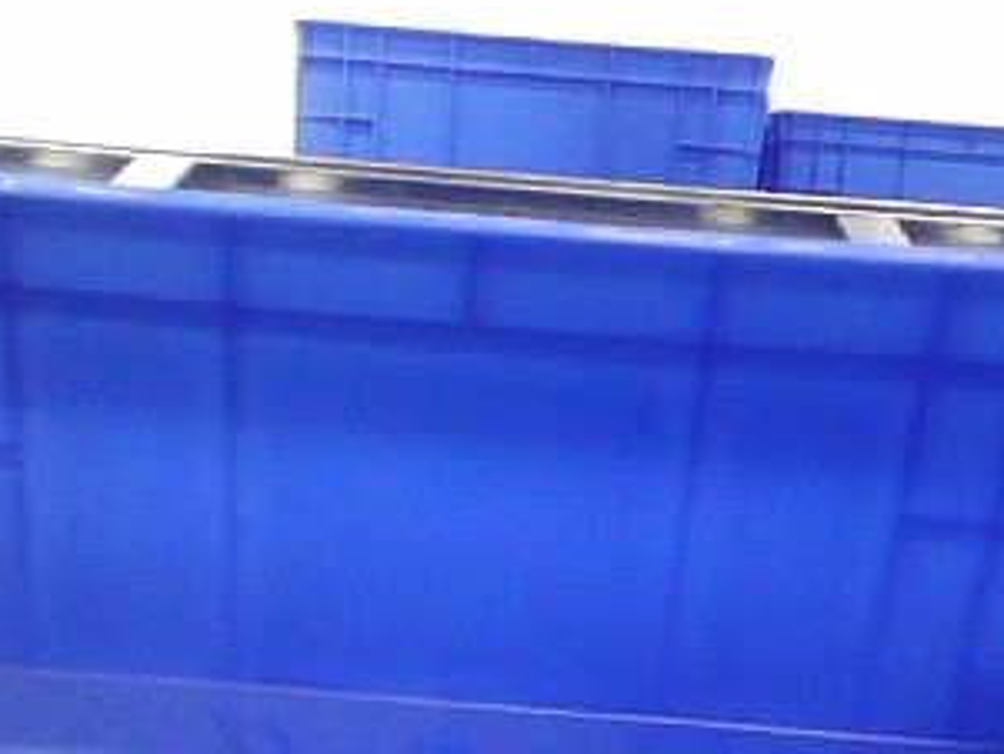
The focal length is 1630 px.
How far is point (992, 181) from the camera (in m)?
1.64
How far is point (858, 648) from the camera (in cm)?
50.2
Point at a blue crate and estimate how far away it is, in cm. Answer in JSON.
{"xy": [405, 95], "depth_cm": 138.5}
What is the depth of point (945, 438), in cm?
47.2
